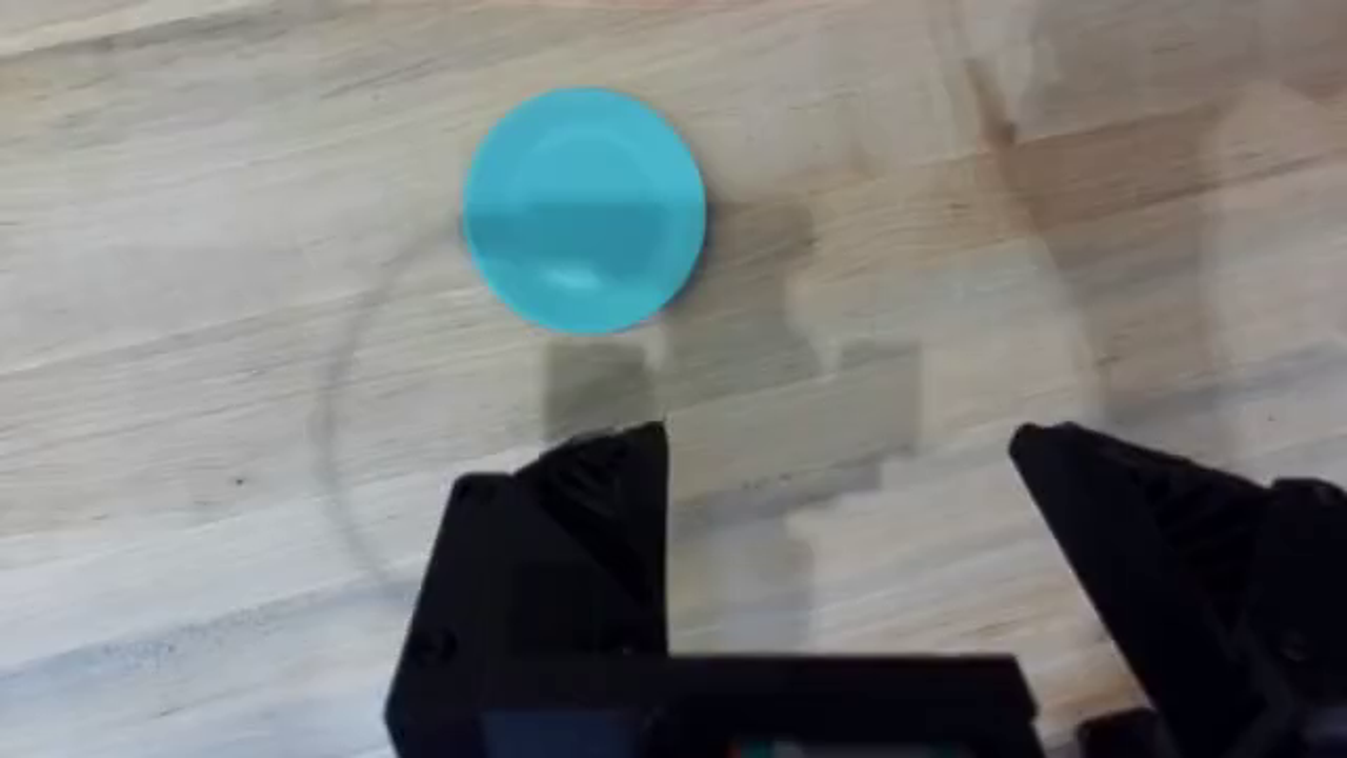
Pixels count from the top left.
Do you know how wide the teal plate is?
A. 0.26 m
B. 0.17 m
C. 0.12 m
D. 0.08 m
C
